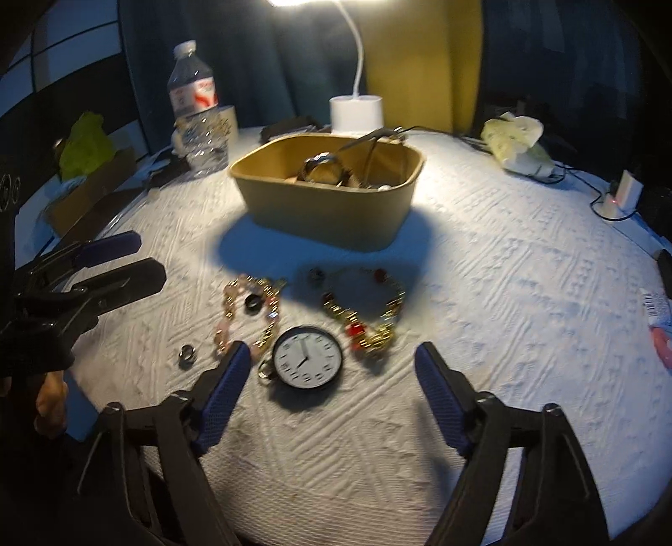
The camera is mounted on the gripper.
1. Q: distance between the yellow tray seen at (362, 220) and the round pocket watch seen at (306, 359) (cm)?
9.7 cm
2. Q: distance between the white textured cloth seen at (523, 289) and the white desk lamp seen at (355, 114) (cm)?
37.6 cm
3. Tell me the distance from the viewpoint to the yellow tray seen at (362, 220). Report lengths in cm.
17.2 cm
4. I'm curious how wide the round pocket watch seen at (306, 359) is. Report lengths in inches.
1.5 in
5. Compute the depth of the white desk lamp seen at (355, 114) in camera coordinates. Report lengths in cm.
37.5 cm
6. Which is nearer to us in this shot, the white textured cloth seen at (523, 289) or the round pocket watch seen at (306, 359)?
the round pocket watch
